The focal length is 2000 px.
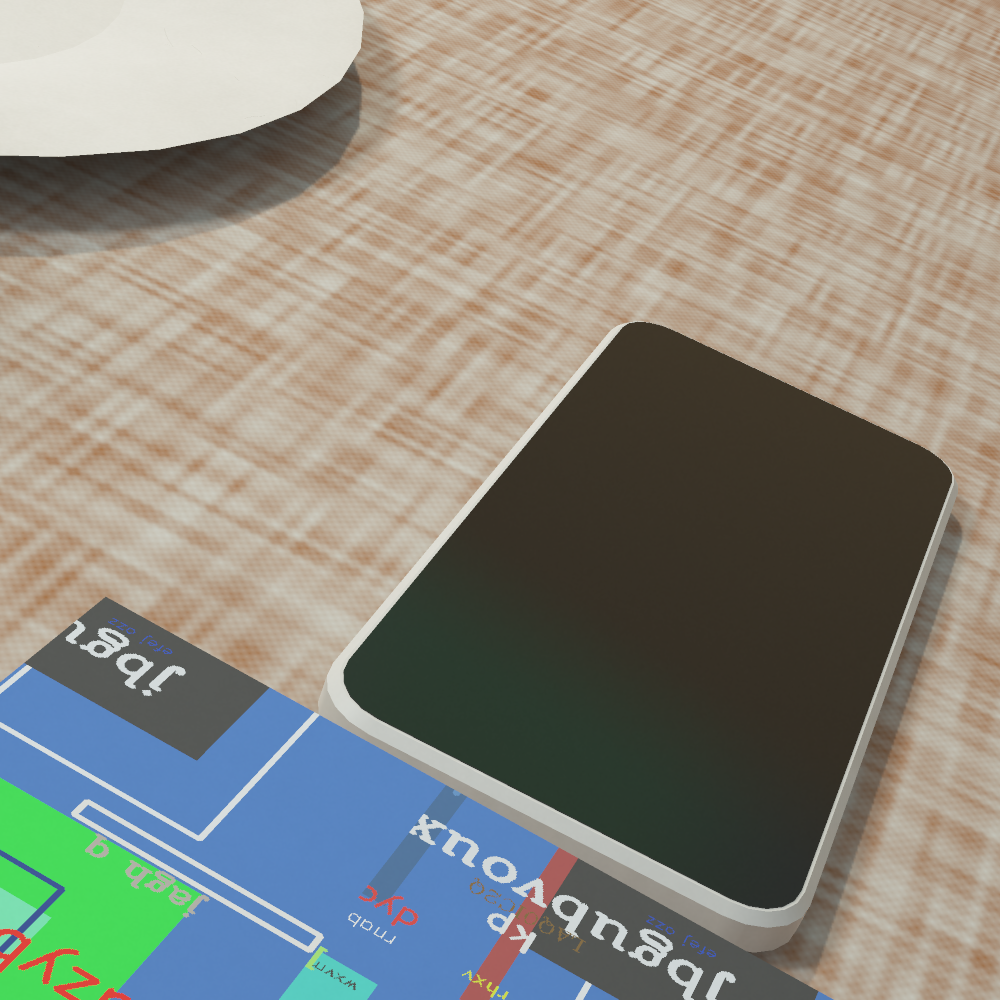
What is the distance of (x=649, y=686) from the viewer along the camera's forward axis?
0.306 m

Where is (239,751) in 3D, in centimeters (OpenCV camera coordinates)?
(-3.0, 2.9, 22.9)

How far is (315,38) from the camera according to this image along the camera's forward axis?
1.512 ft

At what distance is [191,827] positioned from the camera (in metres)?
0.217

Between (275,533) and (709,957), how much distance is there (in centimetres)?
12.3

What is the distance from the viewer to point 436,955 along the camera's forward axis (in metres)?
0.213

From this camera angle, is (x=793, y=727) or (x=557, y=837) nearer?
(x=557, y=837)

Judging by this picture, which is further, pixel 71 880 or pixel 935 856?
pixel 935 856

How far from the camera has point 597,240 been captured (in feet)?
1.481

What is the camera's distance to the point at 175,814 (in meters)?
0.218

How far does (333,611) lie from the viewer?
310 mm

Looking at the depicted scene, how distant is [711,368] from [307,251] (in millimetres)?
85

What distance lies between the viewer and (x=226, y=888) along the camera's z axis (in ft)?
0.693

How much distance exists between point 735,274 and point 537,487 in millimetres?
136

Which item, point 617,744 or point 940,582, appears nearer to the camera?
point 617,744

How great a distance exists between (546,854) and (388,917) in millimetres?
24

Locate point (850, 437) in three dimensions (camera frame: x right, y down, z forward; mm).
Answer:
(69, -12, 393)
